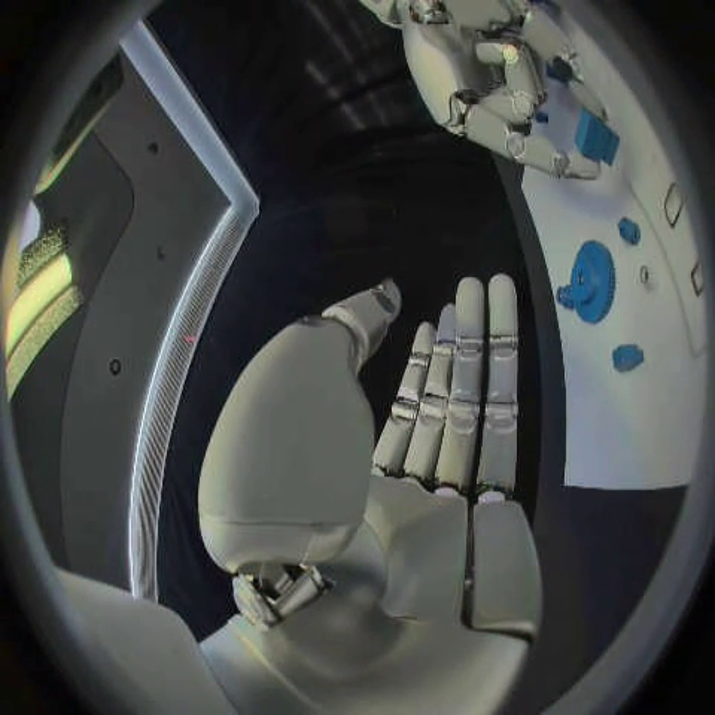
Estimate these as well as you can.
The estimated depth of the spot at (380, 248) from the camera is 81.5 cm.
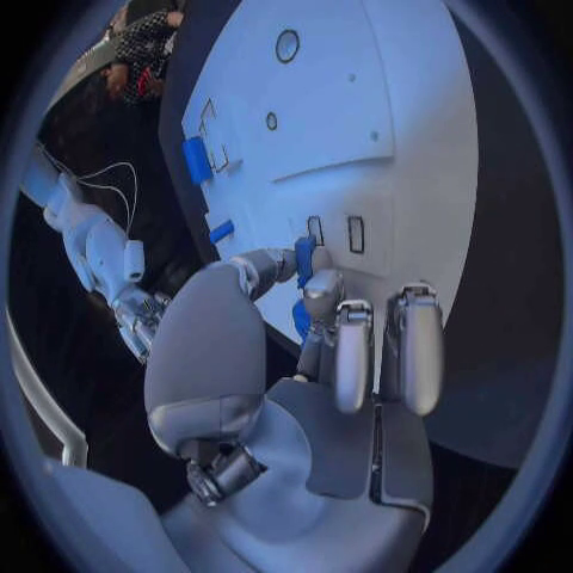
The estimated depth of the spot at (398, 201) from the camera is 9.2 cm.
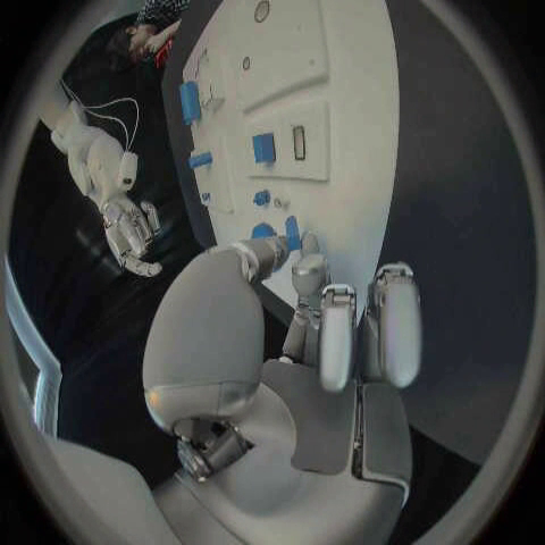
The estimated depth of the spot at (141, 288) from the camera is 93.3 cm.
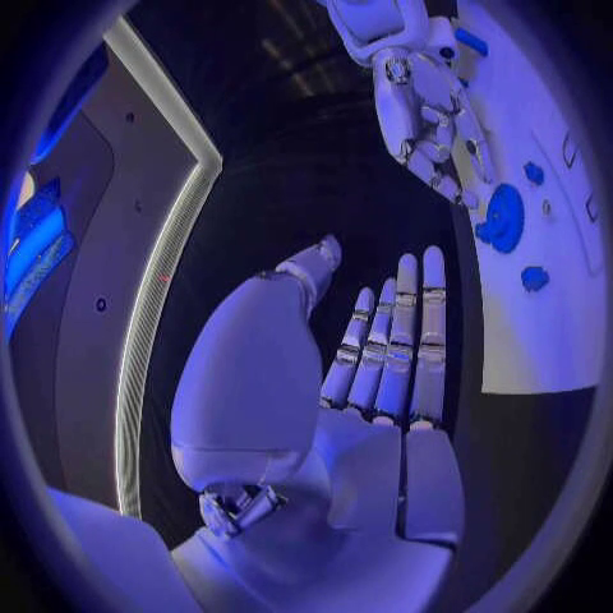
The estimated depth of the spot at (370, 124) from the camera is 85.4 cm.
